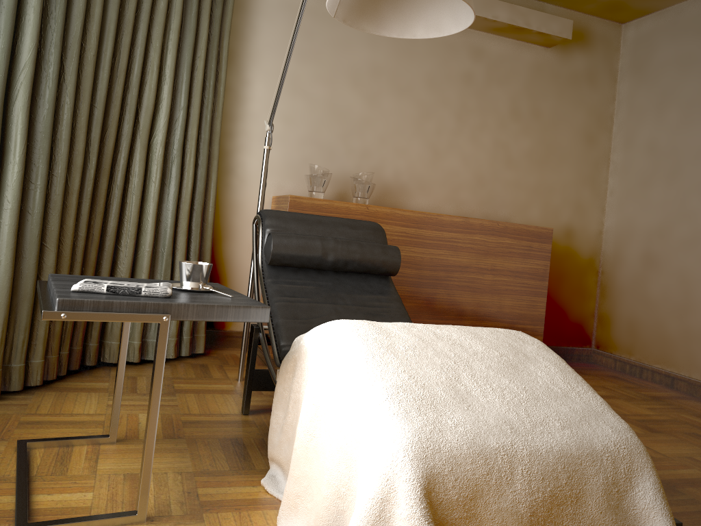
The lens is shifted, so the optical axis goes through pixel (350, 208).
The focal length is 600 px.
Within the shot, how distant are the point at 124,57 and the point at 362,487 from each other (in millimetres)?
2174

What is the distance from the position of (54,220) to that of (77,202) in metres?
0.14

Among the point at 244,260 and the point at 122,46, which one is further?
the point at 244,260

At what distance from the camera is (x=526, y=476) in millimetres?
1151

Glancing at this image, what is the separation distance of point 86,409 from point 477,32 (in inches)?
126

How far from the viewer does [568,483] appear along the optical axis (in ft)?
3.87

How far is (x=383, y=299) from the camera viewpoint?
2440mm

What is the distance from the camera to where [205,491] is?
1.63m

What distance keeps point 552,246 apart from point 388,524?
11.3 feet

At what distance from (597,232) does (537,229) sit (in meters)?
0.95

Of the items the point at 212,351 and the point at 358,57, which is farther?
the point at 358,57

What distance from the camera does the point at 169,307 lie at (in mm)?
1479

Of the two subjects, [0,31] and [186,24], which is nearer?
[0,31]

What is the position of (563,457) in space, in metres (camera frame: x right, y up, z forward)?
(0.42, -0.50, 1.20)

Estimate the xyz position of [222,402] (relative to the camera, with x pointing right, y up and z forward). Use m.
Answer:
(-0.52, -0.78, 2.44)

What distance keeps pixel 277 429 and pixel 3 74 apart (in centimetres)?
154

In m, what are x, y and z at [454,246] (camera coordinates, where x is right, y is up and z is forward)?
(0.60, -0.22, 3.48)

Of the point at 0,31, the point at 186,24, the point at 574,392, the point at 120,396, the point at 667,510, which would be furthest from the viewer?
the point at 186,24

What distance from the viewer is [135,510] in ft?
4.74

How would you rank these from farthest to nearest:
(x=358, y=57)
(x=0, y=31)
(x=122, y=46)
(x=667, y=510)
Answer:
(x=358, y=57), (x=122, y=46), (x=0, y=31), (x=667, y=510)

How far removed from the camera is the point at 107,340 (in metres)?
2.78

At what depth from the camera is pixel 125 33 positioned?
2.65 m

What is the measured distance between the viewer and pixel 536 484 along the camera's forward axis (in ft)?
3.78
